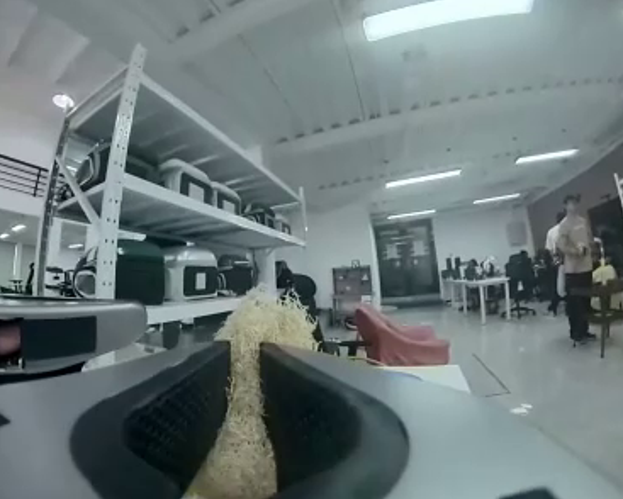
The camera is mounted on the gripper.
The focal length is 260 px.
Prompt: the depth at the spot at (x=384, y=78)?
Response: 2.28 meters.

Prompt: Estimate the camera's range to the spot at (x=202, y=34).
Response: 1.34 meters.

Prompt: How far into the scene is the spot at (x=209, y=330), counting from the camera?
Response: 4.16 meters.

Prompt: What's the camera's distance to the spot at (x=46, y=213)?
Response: 0.74 meters.

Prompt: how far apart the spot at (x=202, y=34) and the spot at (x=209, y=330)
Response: 4.23 meters.

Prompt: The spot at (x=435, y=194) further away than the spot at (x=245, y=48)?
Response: Yes.

